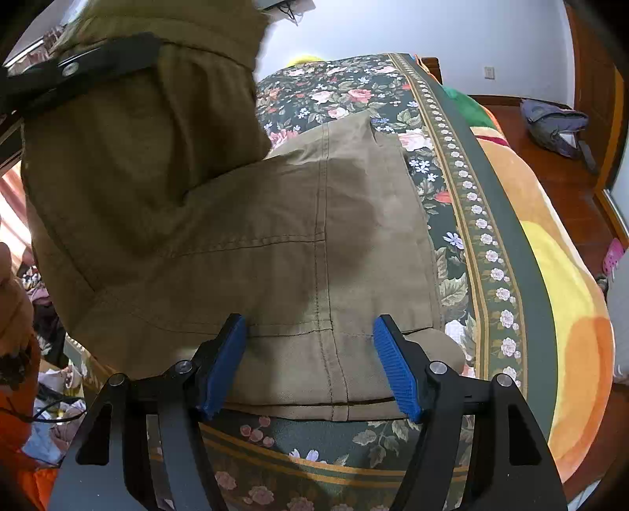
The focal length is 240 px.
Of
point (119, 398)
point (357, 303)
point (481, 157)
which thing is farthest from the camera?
point (481, 157)

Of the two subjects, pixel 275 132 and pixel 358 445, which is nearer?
pixel 358 445

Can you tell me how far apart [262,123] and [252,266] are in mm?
377

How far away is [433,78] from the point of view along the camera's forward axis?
1.091 ft

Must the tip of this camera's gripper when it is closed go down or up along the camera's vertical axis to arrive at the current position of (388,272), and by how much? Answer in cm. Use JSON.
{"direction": "up", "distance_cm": 2.9}

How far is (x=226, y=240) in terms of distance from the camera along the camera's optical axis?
0.16 meters

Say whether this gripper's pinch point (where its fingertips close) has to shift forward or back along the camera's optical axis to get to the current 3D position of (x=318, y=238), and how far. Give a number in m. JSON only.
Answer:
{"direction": "forward", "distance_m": 0.023}

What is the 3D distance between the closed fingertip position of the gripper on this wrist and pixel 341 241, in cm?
5.6

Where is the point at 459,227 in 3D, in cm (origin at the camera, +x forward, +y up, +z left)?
(17.5, 2.8, -12.8)

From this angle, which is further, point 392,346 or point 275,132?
point 275,132

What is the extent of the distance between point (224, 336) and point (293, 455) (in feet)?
0.20

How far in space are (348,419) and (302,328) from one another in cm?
5.3

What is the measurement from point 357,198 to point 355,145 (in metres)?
0.09

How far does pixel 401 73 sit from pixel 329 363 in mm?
519

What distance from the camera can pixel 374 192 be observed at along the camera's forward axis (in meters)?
0.17

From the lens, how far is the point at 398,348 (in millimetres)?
85

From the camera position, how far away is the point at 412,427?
8.6 cm

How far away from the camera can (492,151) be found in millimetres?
217

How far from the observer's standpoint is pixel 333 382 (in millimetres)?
103

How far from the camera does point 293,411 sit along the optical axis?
96 millimetres

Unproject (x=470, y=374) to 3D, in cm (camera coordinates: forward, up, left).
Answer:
(10.5, -6.5, -9.4)

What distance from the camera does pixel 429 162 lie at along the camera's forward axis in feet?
0.78

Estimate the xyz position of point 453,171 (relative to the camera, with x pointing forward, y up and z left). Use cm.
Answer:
(21.6, 9.6, -15.8)

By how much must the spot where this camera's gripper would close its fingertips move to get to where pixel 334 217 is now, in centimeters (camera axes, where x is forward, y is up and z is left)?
(3.2, 6.6, -1.7)

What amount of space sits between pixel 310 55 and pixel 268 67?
288mm

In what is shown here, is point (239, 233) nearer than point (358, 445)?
No

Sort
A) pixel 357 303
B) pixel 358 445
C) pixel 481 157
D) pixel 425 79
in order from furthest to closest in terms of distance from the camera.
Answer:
pixel 425 79 → pixel 481 157 → pixel 357 303 → pixel 358 445
